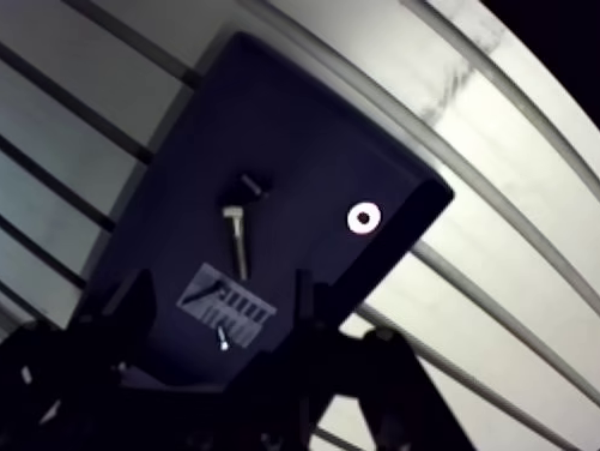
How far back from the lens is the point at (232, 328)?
0.269 meters
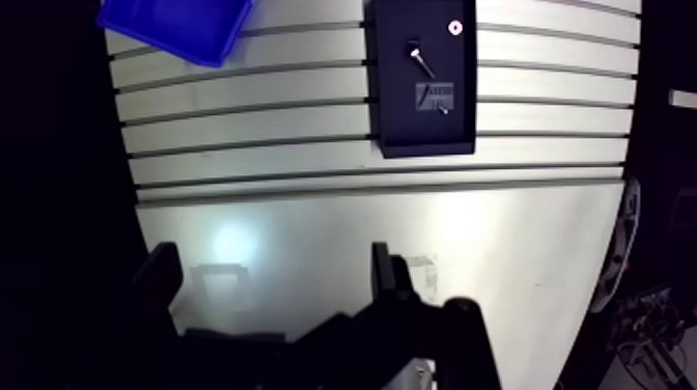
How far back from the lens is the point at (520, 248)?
0.603 meters
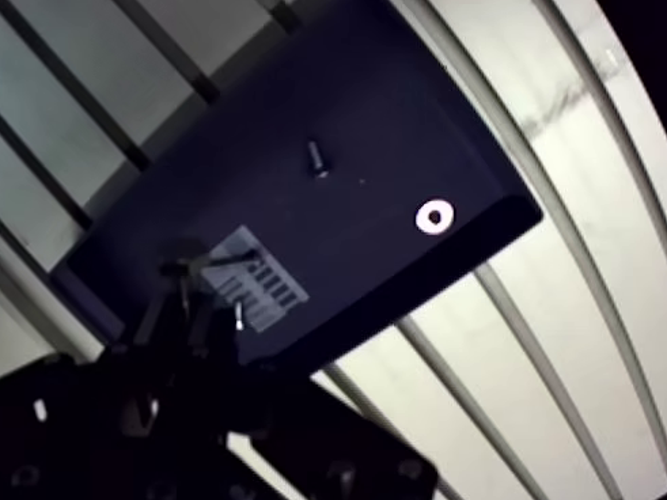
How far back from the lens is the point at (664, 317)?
0.266 meters
